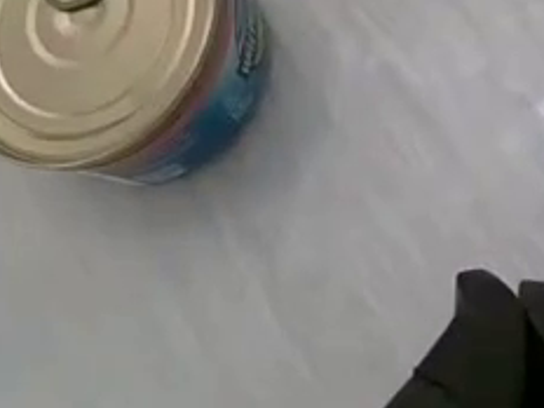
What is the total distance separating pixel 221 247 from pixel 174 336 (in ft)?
0.101

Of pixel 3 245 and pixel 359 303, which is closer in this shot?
pixel 359 303

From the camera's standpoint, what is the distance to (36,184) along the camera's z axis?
28.0 cm

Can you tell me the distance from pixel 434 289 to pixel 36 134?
119 millimetres

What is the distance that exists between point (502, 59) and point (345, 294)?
8.5 cm

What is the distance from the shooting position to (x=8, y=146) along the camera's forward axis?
22.9 centimetres

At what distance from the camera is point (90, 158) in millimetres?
218

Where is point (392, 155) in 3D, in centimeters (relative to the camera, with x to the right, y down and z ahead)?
(3.7, -1.5, 22.9)

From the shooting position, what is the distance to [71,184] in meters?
0.274

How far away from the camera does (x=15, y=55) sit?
0.234m

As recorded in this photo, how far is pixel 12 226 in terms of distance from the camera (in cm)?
28.1

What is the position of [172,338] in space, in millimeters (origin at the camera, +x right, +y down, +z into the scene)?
(-29, 42, 249)

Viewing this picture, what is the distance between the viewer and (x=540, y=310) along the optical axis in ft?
0.289

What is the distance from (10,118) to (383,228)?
0.356 ft

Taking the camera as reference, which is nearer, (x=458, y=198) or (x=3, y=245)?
(x=458, y=198)

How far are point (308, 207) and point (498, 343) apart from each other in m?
0.159

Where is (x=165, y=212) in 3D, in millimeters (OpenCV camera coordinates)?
(-32, 2, 258)

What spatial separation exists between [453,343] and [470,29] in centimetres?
16.5

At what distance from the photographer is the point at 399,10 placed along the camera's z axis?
0.236 meters

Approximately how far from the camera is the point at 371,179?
0.757 ft
